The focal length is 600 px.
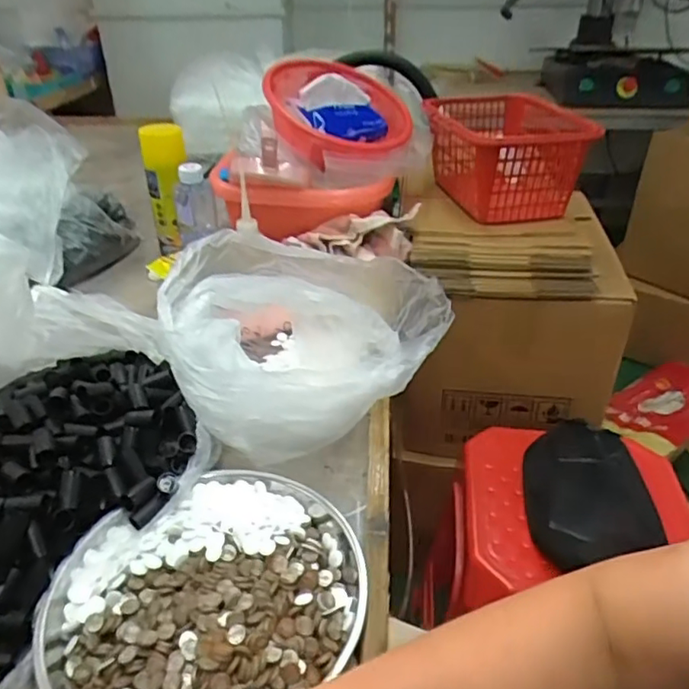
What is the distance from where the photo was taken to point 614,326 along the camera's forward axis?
0.871 meters

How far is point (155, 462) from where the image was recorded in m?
0.512

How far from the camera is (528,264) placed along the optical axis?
0.829m

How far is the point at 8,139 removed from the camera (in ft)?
2.800

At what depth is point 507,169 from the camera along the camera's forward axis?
845mm

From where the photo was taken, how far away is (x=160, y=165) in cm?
87.1

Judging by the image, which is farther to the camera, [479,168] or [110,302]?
[479,168]

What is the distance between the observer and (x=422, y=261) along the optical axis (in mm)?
832

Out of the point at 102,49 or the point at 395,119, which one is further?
the point at 102,49

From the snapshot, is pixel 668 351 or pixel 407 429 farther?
pixel 668 351

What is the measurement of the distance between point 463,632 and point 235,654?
153 millimetres

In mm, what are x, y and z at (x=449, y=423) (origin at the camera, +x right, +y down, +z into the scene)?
(173, 131, 991)

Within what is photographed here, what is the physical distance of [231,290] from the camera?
622 millimetres

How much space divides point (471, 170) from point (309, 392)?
583 mm

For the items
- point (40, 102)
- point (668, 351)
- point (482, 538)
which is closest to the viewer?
point (482, 538)

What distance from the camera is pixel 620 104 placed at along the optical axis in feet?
5.367

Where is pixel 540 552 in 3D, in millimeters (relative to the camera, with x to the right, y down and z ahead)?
(235, 249, 717)

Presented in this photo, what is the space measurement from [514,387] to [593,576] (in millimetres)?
613

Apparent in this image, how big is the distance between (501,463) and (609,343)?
25.3 cm

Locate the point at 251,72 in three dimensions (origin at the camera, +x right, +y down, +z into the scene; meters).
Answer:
(-0.200, -0.583, 1.282)

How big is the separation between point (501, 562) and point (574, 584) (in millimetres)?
376

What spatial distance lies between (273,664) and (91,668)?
125mm

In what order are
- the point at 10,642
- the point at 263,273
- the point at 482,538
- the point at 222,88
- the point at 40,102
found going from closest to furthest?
the point at 10,642 → the point at 263,273 → the point at 482,538 → the point at 222,88 → the point at 40,102
